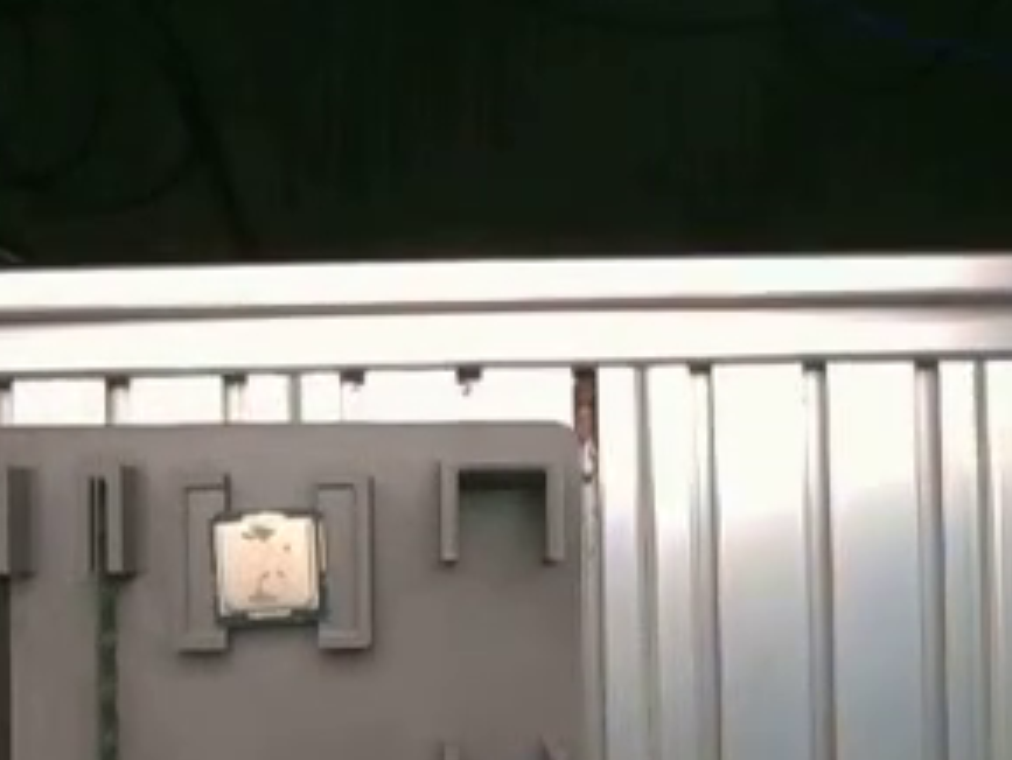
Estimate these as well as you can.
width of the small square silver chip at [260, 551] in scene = 3.4 cm
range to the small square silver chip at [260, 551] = 45.0 cm
